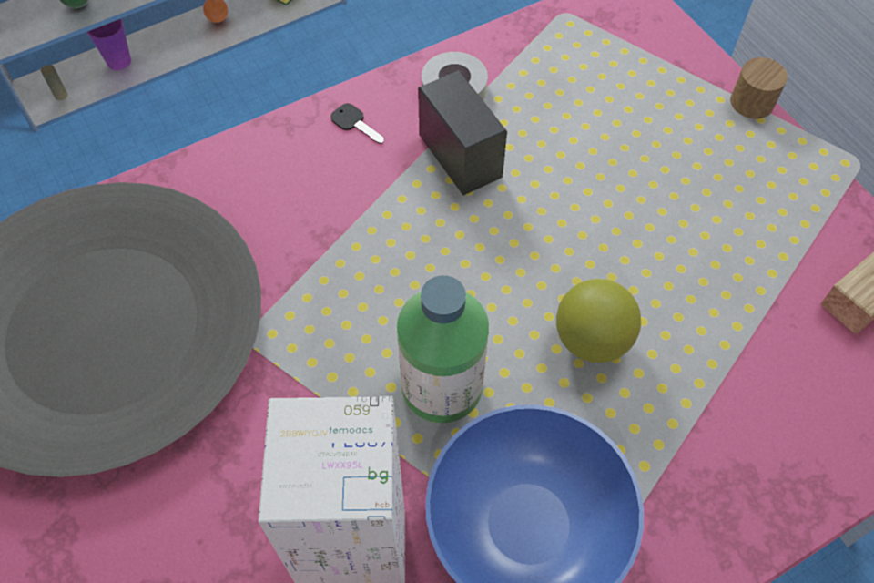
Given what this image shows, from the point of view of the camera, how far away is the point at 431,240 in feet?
2.568

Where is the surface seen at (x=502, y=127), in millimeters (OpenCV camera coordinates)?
(56, -141, 763)

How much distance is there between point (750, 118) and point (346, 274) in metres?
0.418

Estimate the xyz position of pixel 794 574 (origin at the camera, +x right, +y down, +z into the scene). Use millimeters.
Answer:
(617, 488, 1536)

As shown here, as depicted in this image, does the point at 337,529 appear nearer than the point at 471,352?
Yes

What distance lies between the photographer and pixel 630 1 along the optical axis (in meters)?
0.940

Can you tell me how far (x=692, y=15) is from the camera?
2.239 metres

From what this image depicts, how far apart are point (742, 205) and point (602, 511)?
324mm

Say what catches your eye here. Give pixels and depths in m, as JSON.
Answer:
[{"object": "cylinder", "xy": [758, 87], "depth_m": 0.824}, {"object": "block", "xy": [462, 132], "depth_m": 0.759}]

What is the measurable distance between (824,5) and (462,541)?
821 millimetres

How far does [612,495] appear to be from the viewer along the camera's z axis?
644mm

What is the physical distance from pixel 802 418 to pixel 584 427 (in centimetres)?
18.7

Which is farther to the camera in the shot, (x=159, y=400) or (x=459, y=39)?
(x=459, y=39)

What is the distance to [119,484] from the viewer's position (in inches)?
26.42

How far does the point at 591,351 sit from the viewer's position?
0.682 metres

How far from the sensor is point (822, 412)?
0.701m

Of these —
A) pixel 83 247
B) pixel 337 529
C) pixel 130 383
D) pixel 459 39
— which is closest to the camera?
pixel 337 529

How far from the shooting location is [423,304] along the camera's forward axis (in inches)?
23.06
